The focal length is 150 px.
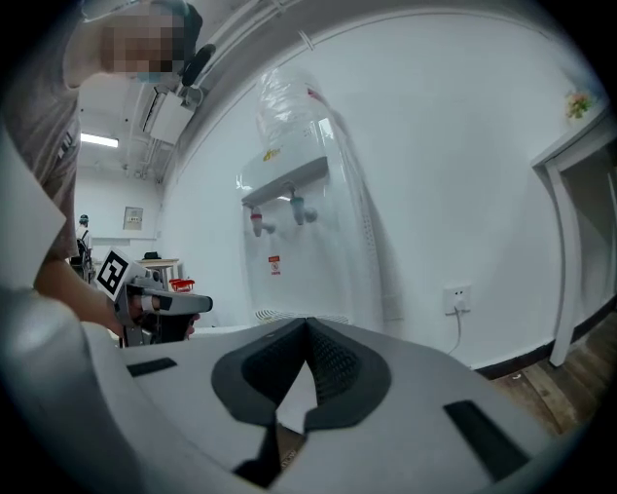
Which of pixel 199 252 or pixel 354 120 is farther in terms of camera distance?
pixel 199 252

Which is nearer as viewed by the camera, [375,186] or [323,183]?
[323,183]

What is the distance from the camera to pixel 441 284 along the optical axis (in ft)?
1.152

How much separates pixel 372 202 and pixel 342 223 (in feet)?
0.983

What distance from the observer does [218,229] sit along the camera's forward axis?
3.152ft

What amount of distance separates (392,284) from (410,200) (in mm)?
274

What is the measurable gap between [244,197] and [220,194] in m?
0.844

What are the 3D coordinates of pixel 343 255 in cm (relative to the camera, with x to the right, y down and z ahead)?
(6.1, 1.5, 25.4)

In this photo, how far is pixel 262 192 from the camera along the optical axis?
0.333 metres

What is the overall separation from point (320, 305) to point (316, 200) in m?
0.207

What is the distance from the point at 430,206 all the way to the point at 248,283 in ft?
1.877

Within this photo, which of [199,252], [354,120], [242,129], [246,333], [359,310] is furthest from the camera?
[199,252]

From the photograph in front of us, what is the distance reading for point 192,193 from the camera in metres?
1.355

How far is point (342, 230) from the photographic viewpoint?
0.775 feet

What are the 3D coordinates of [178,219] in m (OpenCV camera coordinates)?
(-1.791, -0.371, 1.622)

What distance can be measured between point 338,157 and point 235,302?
0.941 m

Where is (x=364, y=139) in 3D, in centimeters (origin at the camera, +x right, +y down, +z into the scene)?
(21.6, -41.3, 47.2)

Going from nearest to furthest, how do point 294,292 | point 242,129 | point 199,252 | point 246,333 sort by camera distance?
1. point 246,333
2. point 294,292
3. point 242,129
4. point 199,252

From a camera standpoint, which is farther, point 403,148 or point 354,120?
point 354,120

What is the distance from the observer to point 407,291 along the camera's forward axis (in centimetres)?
40.2

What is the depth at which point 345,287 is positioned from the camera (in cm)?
25.0

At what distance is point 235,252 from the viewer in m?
0.838

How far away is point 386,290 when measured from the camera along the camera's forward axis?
17.04 inches
